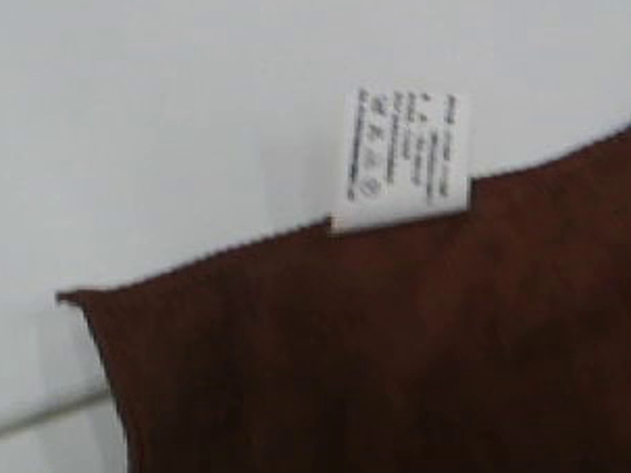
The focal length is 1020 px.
(1) What distance separates the spot at [509, 57] from the camera?
Solution: Approx. 25.6 centimeters
(2) What distance separates the spot at [13, 363] from the camera?
Solution: Approx. 22.5 centimeters
(3) What distance separates the spot at [582, 315] from the camera?
Solution: Approx. 21.9 centimeters
(4) What distance separates the spot at [153, 363] from the camera?
Solution: Approx. 21.8 centimeters
(5) What distance separates the spot at [113, 207] from the camera?
Solution: Approx. 24.4 centimeters
